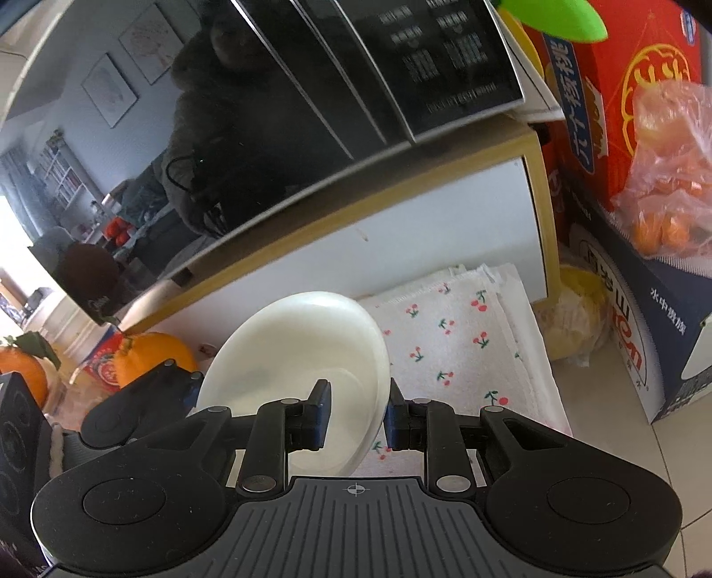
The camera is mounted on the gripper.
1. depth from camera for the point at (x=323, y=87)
It's about 15.5cm away.
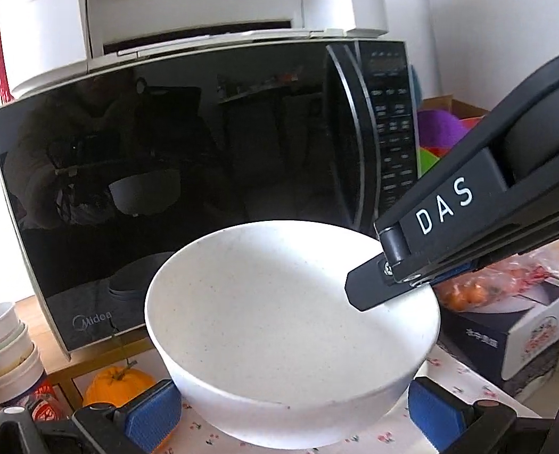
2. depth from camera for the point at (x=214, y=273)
It's about 17.5cm away.
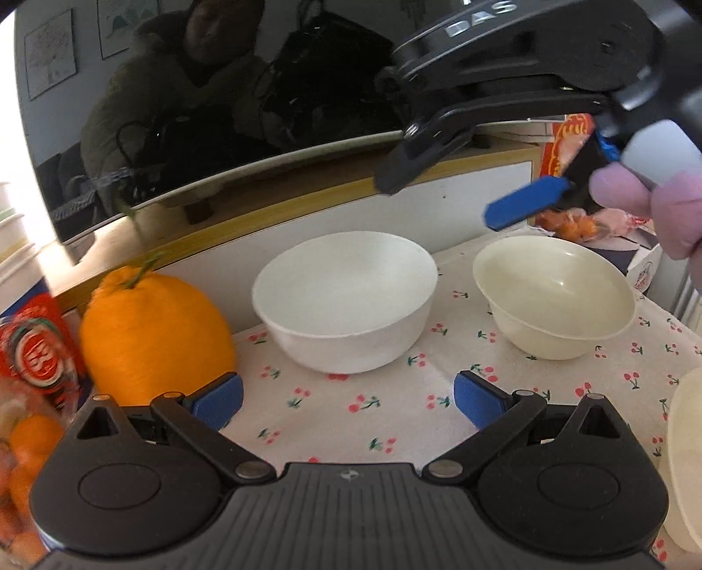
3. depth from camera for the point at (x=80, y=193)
It's about 14.5cm away.
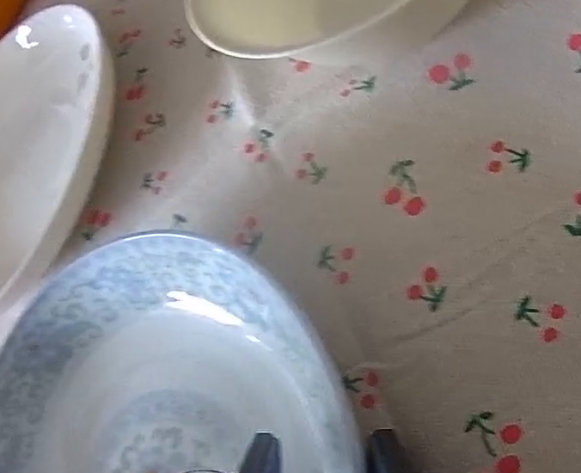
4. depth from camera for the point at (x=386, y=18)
It's about 15.9cm away.
